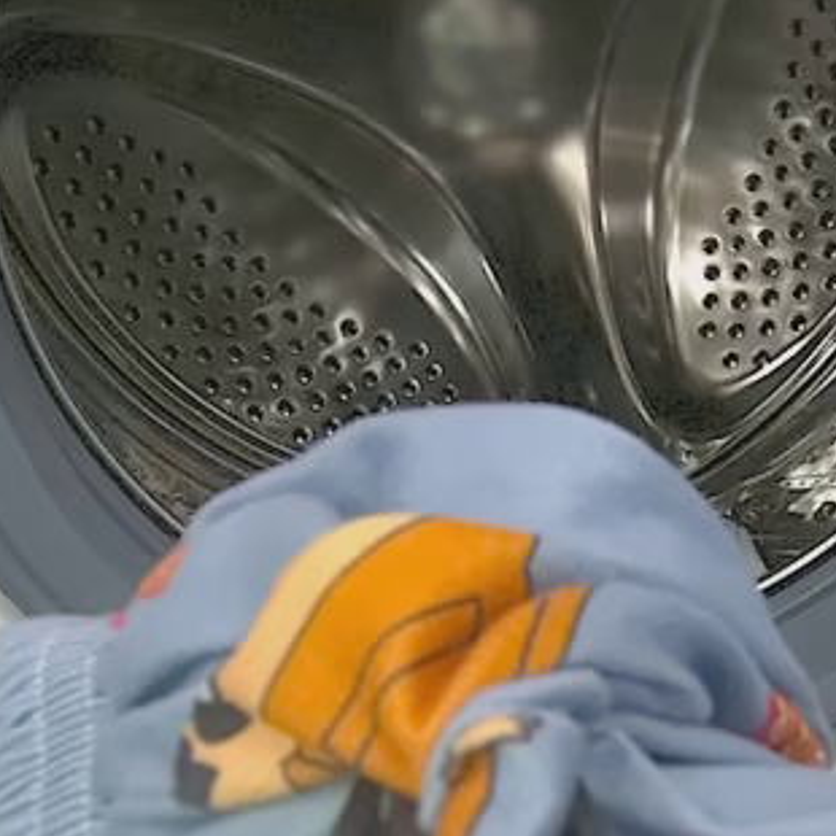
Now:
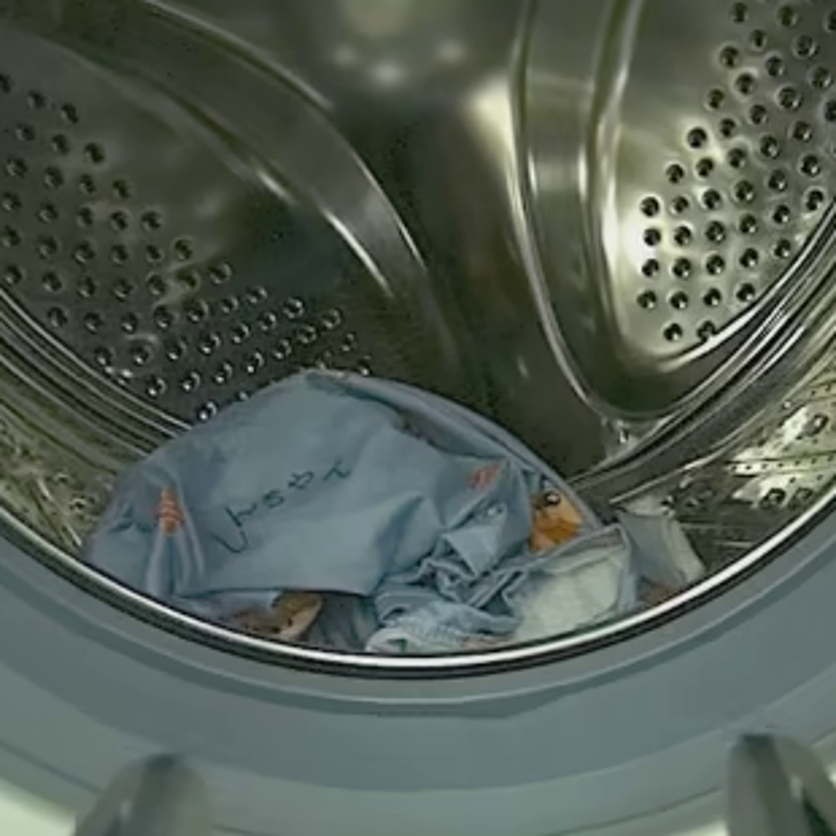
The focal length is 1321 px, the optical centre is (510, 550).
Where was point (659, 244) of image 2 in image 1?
[718, 278]
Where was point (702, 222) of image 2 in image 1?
[758, 258]
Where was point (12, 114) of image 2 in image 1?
[136, 170]
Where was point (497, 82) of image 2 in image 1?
[573, 135]
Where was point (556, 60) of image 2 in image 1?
[626, 115]
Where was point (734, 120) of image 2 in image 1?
[787, 165]
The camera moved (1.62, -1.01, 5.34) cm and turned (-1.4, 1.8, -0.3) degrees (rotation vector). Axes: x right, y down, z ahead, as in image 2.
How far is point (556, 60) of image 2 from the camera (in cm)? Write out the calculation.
Same point in image 1: (626, 115)
Lens distortion: small
Without the rotation = (626, 115) rotated by (1.4, -1.8, 0.3) degrees = (587, 80)
Parallax in x = 587 - 556 = 31 px
Pixels from centre = 587 - 510 = 77 px
Depth = (focal length * move right - pixels from centre * move ahead) / parallax = (1321 * 1.62 - 77 * 5.34) / 31 = (2140.02 - 411.18) / 31 = 1728.84 / 31 = 55.8 cm
